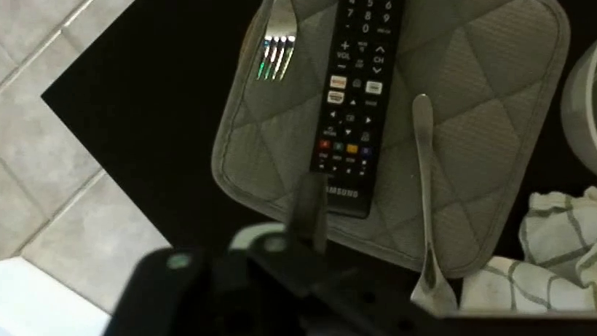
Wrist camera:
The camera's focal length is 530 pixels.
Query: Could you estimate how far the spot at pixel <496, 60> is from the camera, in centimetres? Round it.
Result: around 34 centimetres
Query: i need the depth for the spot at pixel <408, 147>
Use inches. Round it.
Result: around 14 inches
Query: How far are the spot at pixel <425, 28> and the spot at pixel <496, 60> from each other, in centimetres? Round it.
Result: around 5 centimetres
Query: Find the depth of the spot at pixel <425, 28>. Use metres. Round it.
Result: around 0.35 metres
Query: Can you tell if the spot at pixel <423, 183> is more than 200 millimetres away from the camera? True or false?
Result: true
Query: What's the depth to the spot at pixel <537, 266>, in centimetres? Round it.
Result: around 33 centimetres
